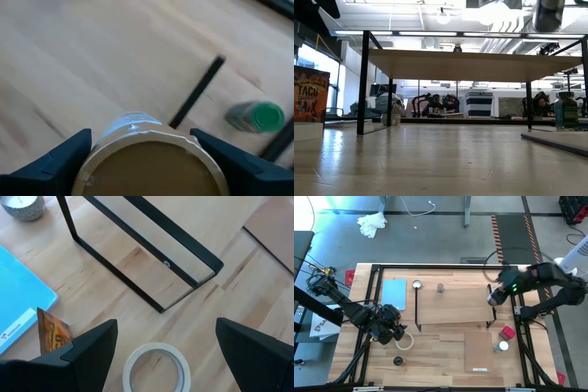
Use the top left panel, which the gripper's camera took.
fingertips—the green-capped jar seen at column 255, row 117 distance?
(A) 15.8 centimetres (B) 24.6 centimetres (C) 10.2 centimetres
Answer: (B)
